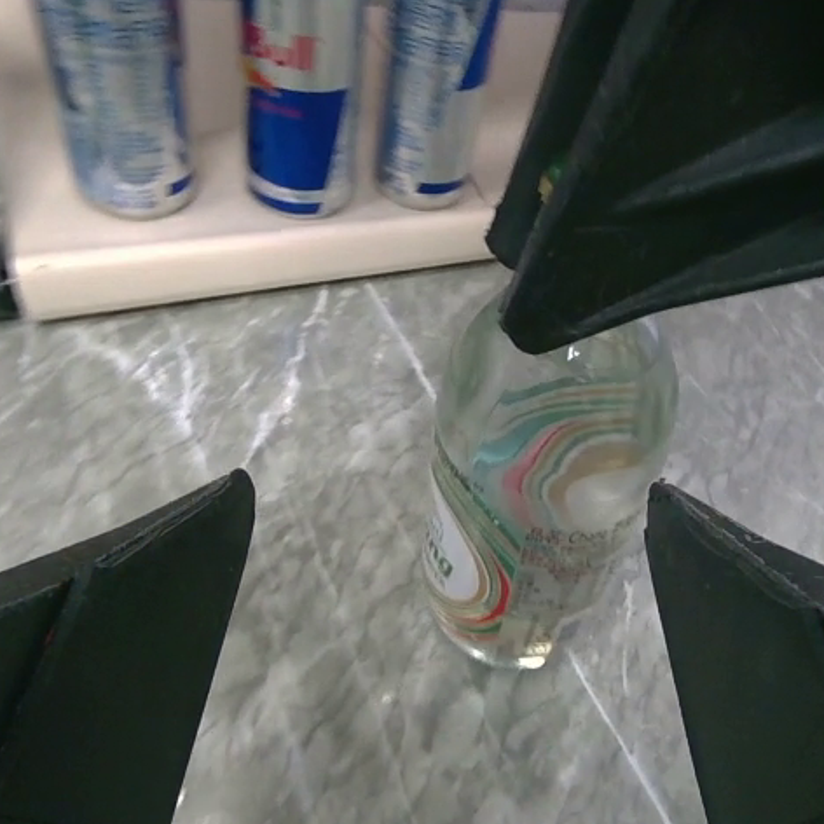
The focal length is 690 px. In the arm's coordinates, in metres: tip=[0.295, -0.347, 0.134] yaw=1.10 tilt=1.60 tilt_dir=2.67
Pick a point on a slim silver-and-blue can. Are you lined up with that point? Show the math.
Slim silver-and-blue can: pixel (444, 30)
Where the gripper would land, going straight down: (381, 683)
Error right in the image ≈ -0.012 m (as if seen from straight overhead; perspective puts the point's pixel right of the landing spot)
Error up in the image ≈ 0.231 m
Image right, in the arm's axes = (cos(yaw), sin(yaw)) = (cos(1.10), sin(1.10)) = (0.454, 0.891)
Image up, in the arm's axes = (-sin(yaw), cos(yaw)) = (-0.891, 0.454)
Move = error right × image right + error up × image up = -0.012 × (0.454, 0.891) + 0.231 × (-0.891, 0.454) = (-0.211, 0.094) m
Goal = tip + move = (0.295, -0.347) + (-0.211, 0.094) = (0.084, -0.253) m
Length of the move = √((-0.211)² + 0.094²) = 0.231 m
Lined up (within 0.02 m)? 0.231 ≥ 0.02, so no
